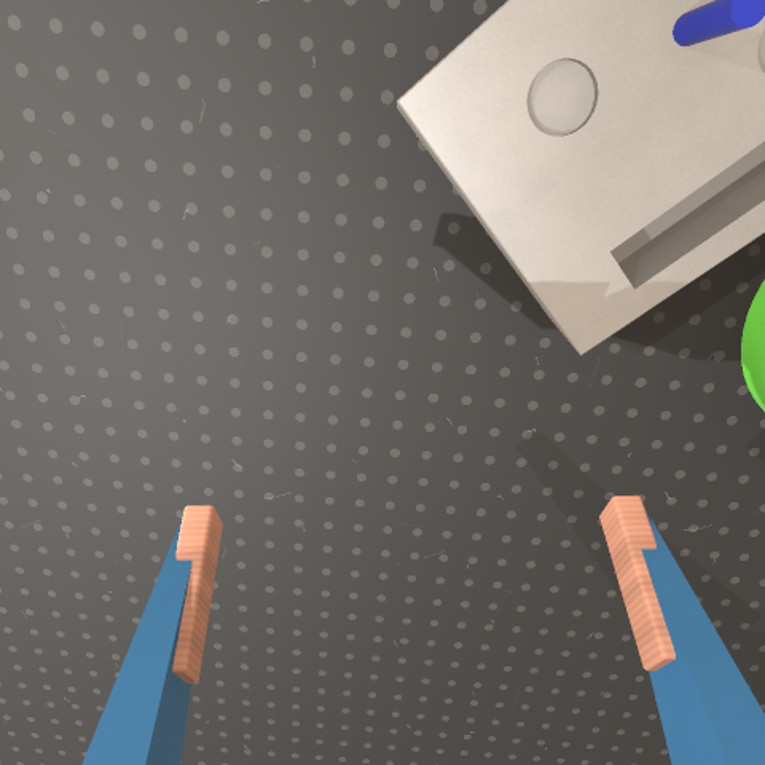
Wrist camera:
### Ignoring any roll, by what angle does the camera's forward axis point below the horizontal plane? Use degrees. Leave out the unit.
66

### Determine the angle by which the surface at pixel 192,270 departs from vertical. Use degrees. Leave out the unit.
90

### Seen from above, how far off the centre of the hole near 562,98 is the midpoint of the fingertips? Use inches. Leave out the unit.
4

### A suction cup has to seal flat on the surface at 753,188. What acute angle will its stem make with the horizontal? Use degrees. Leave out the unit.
0

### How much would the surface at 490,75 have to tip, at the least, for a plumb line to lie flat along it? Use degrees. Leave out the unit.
90

